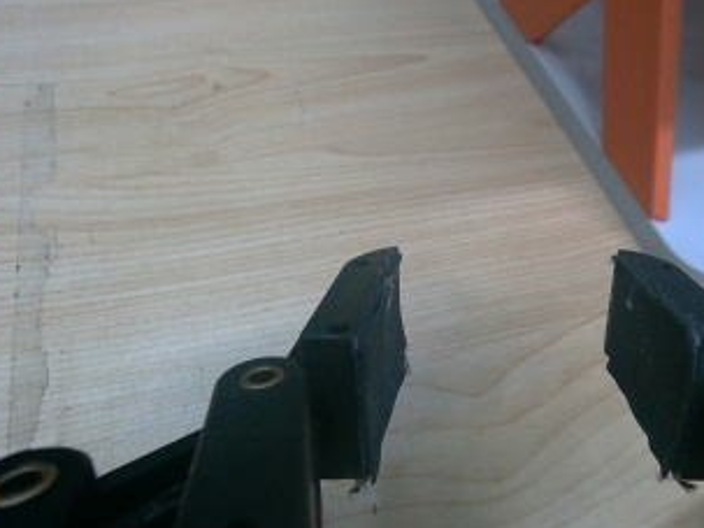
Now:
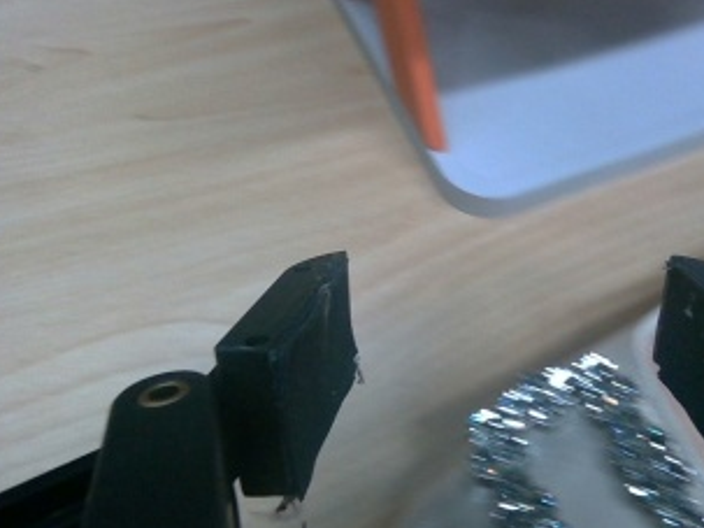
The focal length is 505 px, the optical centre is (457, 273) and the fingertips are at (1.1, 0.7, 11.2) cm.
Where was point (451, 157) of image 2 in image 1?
[671, 226]
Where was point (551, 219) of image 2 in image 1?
out of view
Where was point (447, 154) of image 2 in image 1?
[667, 224]
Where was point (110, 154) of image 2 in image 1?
[304, 187]
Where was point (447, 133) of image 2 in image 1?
[671, 202]
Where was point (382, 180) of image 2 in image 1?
[591, 243]
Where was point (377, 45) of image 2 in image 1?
[575, 98]
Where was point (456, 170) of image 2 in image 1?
[680, 243]
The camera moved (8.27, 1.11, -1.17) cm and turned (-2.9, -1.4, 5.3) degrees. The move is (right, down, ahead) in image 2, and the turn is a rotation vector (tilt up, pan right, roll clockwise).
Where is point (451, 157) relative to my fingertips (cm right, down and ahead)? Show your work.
In image 1: (671, 226)
Lens distortion: small
Without the rotation = (671, 226) rotated by (2.9, 1.4, -5.3) degrees = (681, 179)
Disparity in x = 681 − 451 = 230 px
Pixels from centre = 681 − 457 = 224 px
Depth = (focal length × move right − pixels from centre × move ahead) ÷ disparity = (505 × 8.27 − 224 × (-1.17)) ÷ 230 = (4176.35 − (-262.08)) ÷ 230 = 4438.43 ÷ 230 = 19.3 cm
Right of the camera = (x − centre x) × depth ÷ focal length = (451 − 457) × 19.3 ÷ 505 = -0.2 cm
Down from the camera = (y − centre y) × depth ÷ focal length = (157 − 273) × 19.3 ÷ 505 = -4.4 cm
Offset = (right, down, depth) − fingertips = (-0.2, -4.4, 19.3) − (1.1, 0.7, 11.2) = (-1.3, -5.1, 8.1) cm
Would closing now pinch that exact spot? no
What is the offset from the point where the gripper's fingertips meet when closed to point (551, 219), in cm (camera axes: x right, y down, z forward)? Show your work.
In image 1: out of view, so can't triangulate
Depth by eye ≈ 19.3 cm
Right of the camera = (x − centre x) × depth ÷ focal length = (551 − 457) × 19.3 ÷ 505 = 3.6 cm
Down from the camera = (y − centre y) × depth ÷ focal length = (219 − 273) × 19.3 ÷ 505 = -2.1 cm
Offset = (right, down, depth) − fingertips = (3.6, -2.1, 19.3) − (1.1, 0.7, 11.2) = (2.5, -2.8, 8.1) cm
Would closing now pinch that exact spot? no
